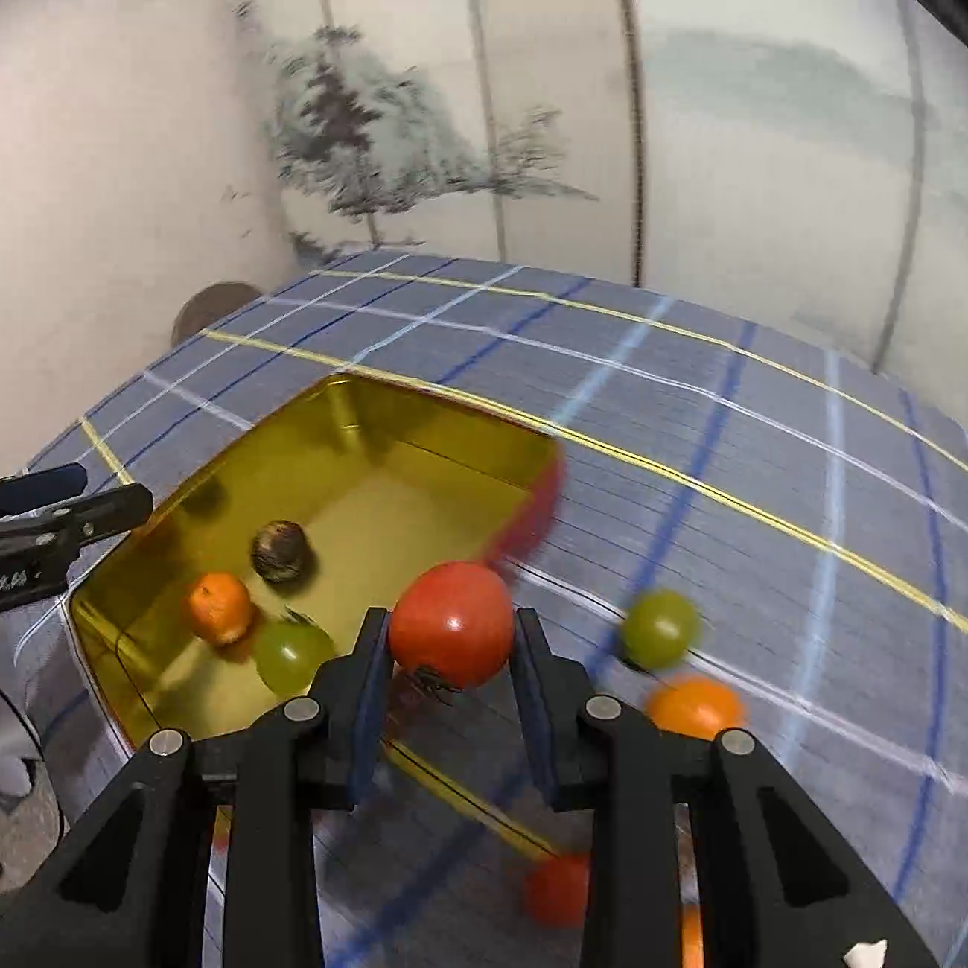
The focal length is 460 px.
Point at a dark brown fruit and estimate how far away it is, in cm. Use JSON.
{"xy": [278, 549], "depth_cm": 23.3}
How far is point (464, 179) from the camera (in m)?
1.000
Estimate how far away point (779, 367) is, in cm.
33.9
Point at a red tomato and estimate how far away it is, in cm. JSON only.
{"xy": [453, 624], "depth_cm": 10.0}
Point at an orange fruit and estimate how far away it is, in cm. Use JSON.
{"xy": [695, 707], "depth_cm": 14.0}
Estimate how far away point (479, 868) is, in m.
0.135
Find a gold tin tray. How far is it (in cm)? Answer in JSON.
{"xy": [170, 522], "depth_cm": 23.6}
